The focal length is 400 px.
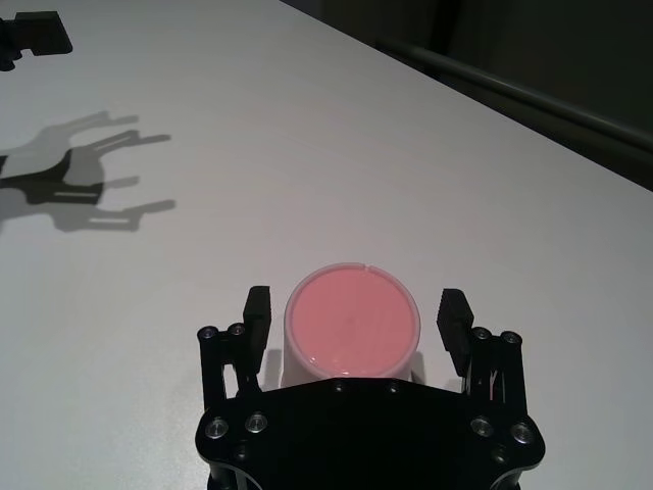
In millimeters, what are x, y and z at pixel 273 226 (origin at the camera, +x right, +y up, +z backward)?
(-40, 17, -293)

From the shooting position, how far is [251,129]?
360 mm

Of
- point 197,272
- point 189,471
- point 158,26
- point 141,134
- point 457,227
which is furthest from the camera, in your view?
point 158,26

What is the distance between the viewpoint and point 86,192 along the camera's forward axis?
310 mm

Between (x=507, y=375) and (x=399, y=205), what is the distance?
189 mm

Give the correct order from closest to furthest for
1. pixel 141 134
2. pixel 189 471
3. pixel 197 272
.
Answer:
pixel 189 471, pixel 197 272, pixel 141 134

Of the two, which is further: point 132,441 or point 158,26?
point 158,26

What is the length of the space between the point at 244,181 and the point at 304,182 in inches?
1.89

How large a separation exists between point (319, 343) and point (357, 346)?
1.4 centimetres

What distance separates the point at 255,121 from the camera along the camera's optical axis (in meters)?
0.366

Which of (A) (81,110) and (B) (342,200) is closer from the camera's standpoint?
(B) (342,200)

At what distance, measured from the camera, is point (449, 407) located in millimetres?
108

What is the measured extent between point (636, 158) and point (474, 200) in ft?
1.985

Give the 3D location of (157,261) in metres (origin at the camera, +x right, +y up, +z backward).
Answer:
(-0.116, -0.008, -0.272)

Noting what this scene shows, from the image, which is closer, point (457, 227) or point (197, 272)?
point (197, 272)

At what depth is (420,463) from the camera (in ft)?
0.311

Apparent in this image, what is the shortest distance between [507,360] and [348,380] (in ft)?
0.198

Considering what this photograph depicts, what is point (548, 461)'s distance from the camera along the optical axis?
7.97 inches

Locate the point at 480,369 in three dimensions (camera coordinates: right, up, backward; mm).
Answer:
(52, -41, -136)

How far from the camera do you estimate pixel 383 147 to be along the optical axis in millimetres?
348

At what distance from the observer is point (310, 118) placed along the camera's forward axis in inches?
14.58

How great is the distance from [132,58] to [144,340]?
0.340 metres

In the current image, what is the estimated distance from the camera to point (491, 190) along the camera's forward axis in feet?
1.047
